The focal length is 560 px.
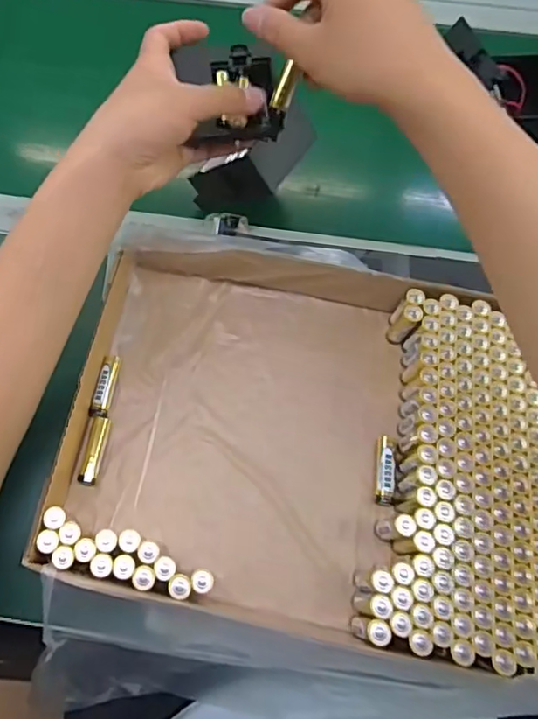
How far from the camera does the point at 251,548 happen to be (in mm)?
420

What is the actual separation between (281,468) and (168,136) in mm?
258

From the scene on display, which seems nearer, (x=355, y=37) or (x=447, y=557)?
(x=355, y=37)

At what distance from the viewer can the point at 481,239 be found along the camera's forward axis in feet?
1.13

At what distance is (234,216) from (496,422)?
26.7cm

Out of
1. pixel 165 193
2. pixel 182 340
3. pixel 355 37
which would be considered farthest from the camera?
pixel 165 193

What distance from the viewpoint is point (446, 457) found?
0.41 m

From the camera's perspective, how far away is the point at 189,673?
462 millimetres

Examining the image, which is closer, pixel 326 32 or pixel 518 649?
pixel 326 32

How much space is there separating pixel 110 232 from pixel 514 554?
0.34m

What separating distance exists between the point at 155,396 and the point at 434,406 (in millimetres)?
206

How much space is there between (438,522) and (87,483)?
0.790 feet

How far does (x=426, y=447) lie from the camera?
0.41m

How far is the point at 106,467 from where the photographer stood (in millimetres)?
418

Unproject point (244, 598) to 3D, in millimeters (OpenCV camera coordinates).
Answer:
(-21, 162, 409)

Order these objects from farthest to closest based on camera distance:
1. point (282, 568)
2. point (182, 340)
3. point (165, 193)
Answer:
point (165, 193)
point (182, 340)
point (282, 568)

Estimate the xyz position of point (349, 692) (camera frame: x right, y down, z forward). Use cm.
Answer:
(5.3, 23.7, 44.6)

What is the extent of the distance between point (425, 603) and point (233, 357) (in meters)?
0.21

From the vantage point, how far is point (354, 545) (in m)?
0.43

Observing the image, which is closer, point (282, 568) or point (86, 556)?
point (86, 556)

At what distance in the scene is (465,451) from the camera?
41.5 cm

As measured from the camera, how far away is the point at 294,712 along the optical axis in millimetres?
444

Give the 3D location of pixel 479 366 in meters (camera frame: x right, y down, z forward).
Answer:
(0.150, 0.002, 0.438)
